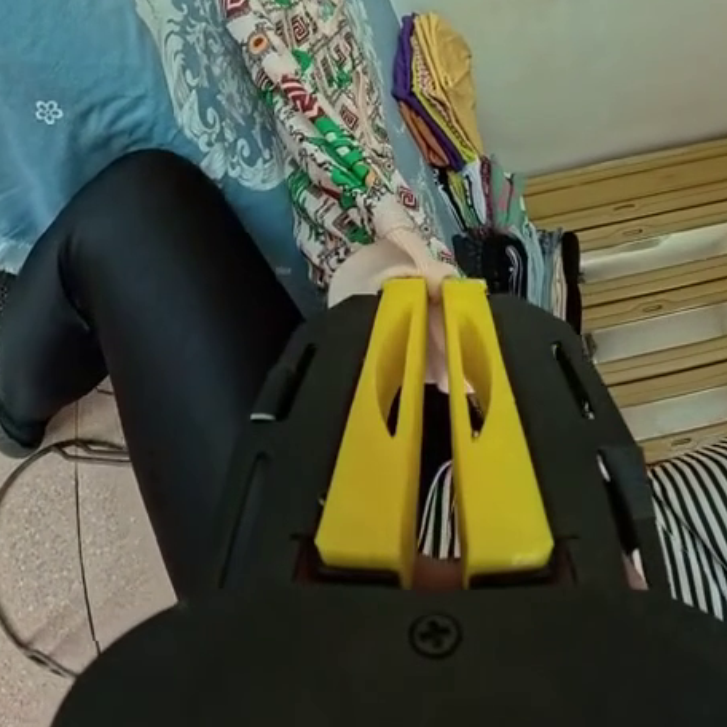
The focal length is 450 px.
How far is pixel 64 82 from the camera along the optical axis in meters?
0.245

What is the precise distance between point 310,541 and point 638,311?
2113 millimetres

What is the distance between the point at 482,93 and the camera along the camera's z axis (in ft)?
4.935

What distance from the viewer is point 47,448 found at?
69.8 cm

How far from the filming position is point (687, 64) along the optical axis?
3.958 ft

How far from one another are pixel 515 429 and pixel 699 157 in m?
2.463

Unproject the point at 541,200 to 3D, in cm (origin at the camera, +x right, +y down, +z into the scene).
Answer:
(88.5, -81.2, 201.3)

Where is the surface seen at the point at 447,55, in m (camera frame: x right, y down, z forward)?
(0.213, -0.857, 1.038)

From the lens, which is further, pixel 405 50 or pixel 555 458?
pixel 405 50

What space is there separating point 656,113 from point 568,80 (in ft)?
1.788

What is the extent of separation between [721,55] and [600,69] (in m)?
0.560

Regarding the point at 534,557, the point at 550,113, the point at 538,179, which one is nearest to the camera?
the point at 534,557

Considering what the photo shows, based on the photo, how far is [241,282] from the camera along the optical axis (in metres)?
0.299

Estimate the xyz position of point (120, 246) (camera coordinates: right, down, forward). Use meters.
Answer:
(-0.173, -0.075, 0.285)

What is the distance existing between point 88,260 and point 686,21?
1898mm

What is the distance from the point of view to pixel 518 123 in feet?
5.510

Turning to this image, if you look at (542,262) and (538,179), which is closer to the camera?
(542,262)

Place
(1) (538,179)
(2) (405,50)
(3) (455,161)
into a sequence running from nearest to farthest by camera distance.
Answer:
(2) (405,50) < (3) (455,161) < (1) (538,179)

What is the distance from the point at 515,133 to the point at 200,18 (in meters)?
1.788

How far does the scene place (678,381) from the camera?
165.0 centimetres

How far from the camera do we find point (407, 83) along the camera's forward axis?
0.995 metres

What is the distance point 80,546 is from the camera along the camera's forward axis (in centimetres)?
73.2
